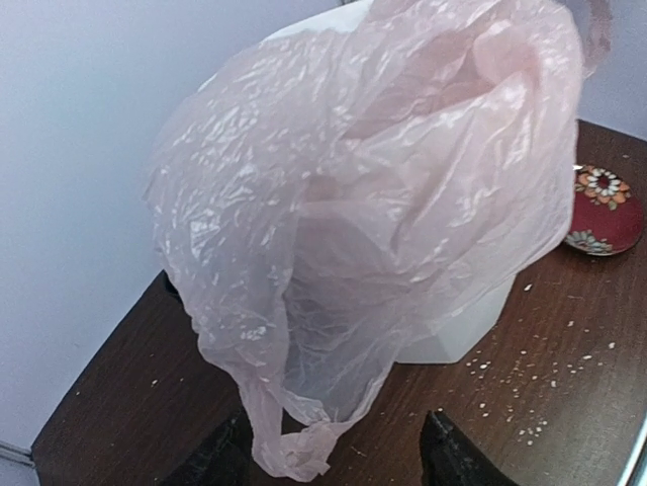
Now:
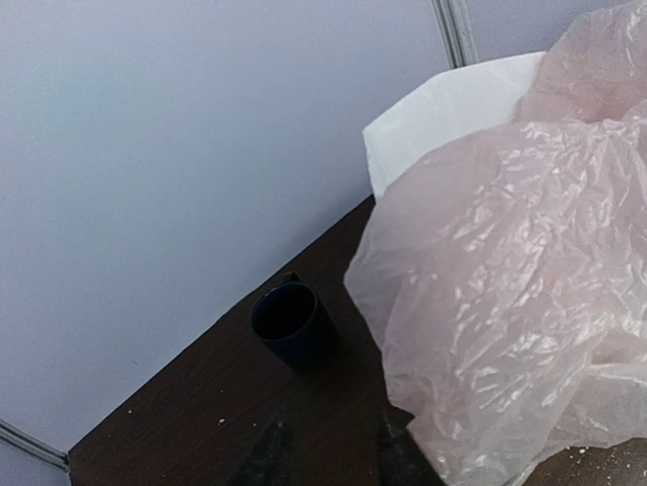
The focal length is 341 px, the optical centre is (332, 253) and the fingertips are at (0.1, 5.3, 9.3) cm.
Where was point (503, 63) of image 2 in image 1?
[356, 4]
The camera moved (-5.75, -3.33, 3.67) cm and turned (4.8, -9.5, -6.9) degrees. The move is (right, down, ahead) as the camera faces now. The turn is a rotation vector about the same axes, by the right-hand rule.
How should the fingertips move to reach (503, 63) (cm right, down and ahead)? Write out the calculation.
Same point in image 1: (356, 4)
Lens distortion: too large to triangulate
Depth ~ 19.9 cm
Right of the camera ~ 12.5 cm
Down from the camera ~ -13.8 cm
Offset = (right, down, depth) - fingertips = (12.5, -13.8, 19.9) - (0.1, 5.3, 9.3) = (12.4, -19.1, 10.6) cm
Would the fingertips close on that exact spot? no
